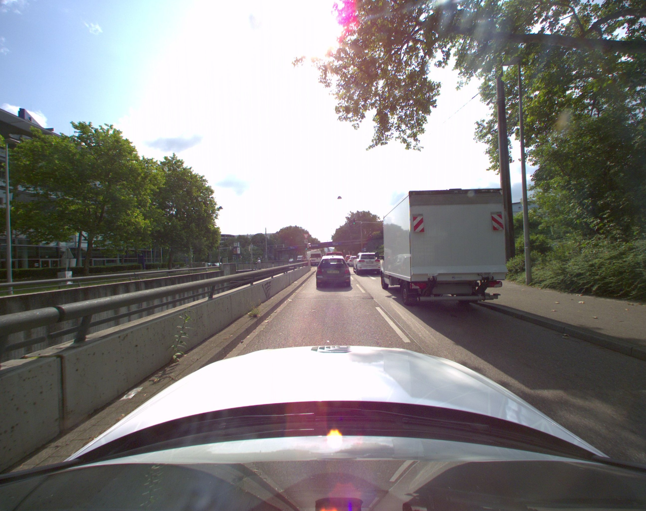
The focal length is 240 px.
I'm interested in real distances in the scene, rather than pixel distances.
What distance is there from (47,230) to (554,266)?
3267 centimetres

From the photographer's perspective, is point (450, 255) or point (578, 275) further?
point (578, 275)

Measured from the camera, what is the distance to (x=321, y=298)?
29.1ft

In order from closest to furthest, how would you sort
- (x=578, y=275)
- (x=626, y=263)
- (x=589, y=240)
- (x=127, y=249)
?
(x=626, y=263)
(x=578, y=275)
(x=589, y=240)
(x=127, y=249)

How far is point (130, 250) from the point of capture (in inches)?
953

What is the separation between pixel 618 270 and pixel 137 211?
31805 millimetres

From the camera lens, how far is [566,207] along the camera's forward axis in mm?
8961

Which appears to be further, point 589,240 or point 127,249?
point 127,249

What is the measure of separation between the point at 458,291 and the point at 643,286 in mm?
3995

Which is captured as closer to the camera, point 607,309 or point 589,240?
point 607,309

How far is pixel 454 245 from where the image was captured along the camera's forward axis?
21.3 ft

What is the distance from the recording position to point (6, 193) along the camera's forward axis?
34.1 m

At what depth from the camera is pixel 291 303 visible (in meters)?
7.92

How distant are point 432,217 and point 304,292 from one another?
6.13 m

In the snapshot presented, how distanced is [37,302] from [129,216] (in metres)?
18.6

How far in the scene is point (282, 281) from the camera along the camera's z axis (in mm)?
10460

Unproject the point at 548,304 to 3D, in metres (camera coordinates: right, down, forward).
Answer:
(5.62, 1.27, 6.13)

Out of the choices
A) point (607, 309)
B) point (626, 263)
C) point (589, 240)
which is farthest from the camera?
point (589, 240)

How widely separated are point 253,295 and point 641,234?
10487 millimetres

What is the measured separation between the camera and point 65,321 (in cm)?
900

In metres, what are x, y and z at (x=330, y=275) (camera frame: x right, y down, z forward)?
(0.15, 1.08, 12.29)

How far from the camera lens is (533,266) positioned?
29.1 feet

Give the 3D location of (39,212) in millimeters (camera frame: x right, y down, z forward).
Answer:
(-25084, -3563, 21008)
